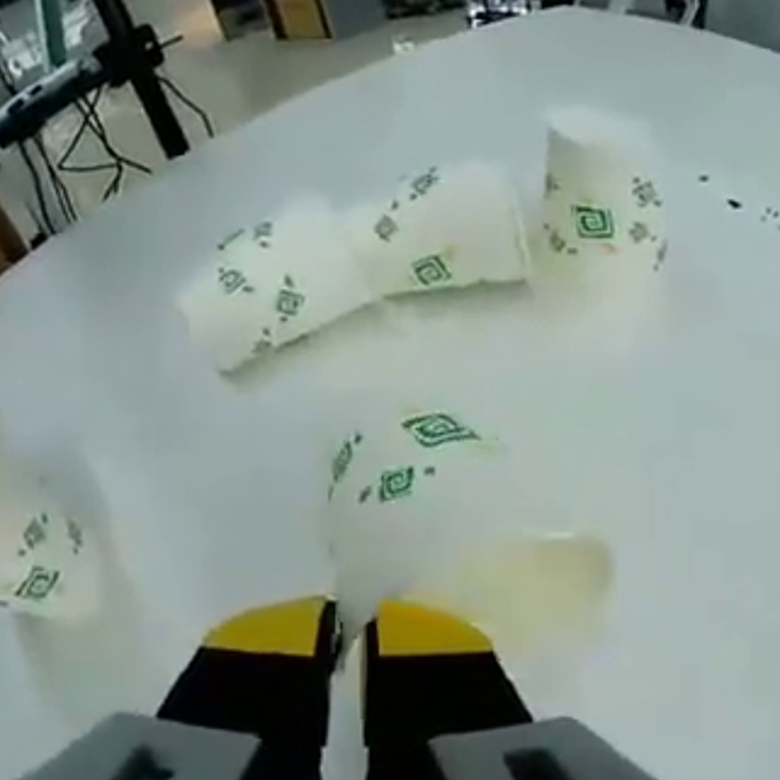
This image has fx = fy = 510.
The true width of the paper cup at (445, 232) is 8 cm.
